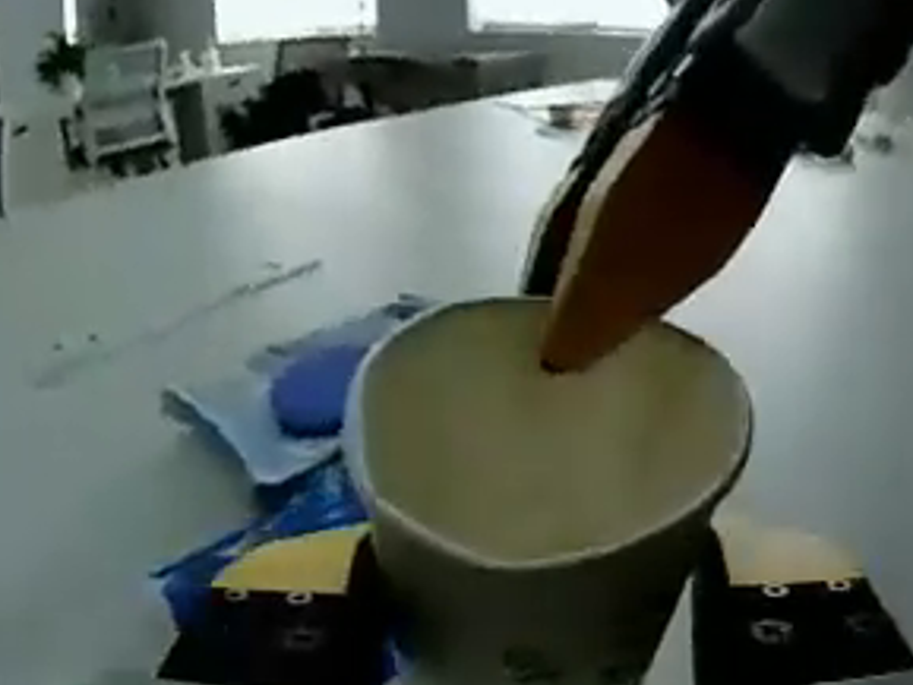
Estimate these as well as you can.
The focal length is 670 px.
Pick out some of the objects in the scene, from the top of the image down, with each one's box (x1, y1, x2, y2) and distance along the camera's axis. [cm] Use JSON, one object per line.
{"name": "green potted plant", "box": [35, 32, 85, 107], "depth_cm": 282.2}
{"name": "white mesh chair", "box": [272, 35, 354, 76], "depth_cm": 291.1}
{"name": "white mesh chair", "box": [79, 38, 177, 167], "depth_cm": 281.6}
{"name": "blue round object", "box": [269, 344, 366, 439], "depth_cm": 38.5}

